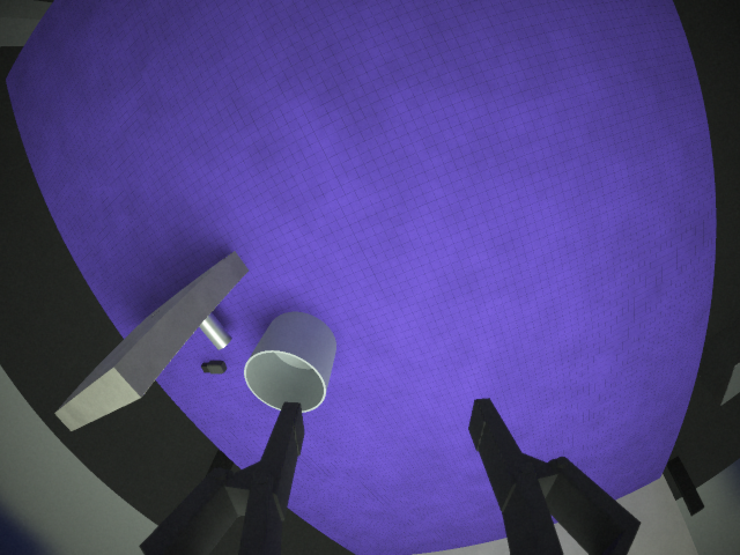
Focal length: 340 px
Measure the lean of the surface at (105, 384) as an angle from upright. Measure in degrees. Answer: 89
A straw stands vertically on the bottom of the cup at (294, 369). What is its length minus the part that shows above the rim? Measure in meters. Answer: 0.077
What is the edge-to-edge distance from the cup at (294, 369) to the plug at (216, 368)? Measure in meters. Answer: 0.087
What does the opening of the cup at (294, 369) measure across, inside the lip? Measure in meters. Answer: 0.091
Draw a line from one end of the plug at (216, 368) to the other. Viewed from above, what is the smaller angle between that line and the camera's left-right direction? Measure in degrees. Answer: 10
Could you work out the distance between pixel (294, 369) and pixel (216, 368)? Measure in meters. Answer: 0.119
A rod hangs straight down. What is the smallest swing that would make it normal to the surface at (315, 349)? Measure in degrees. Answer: 89
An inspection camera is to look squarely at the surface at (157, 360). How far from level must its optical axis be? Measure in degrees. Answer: 0
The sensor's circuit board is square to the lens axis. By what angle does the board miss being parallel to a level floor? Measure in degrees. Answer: 26
